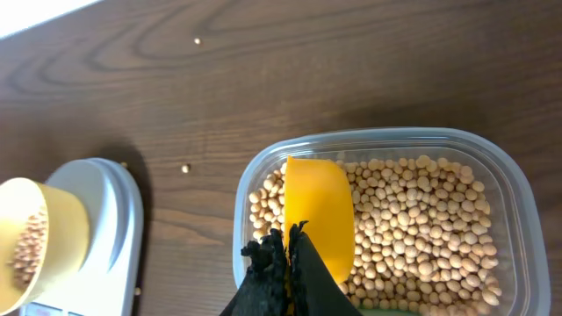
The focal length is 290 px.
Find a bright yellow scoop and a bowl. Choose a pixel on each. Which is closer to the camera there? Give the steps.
Bright yellow scoop: at (319, 202), depth ≈ 11.8 cm
Bowl: at (360, 145), depth ≈ 17.4 cm
Comparison: 11.8 < 17.4
Answer: bright yellow scoop
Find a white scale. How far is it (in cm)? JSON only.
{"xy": [97, 294], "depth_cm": 28.2}
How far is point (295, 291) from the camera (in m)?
0.065
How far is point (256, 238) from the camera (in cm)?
18.5
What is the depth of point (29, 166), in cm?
41.2
